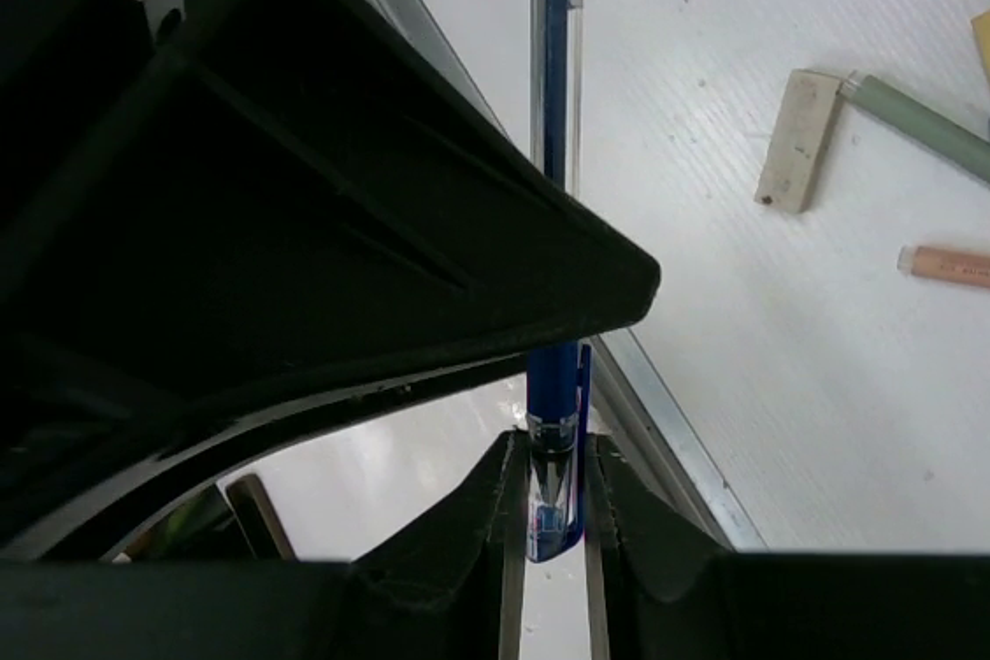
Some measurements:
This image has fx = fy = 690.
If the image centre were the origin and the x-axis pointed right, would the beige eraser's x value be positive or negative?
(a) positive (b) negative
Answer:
a
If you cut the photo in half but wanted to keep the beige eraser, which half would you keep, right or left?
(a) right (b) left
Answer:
a
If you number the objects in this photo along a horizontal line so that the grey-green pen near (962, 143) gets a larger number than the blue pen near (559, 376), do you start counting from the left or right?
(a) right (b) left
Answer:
b
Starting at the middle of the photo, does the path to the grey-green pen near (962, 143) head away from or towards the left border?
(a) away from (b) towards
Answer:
a
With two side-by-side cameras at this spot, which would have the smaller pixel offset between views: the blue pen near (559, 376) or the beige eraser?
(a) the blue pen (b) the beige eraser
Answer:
b
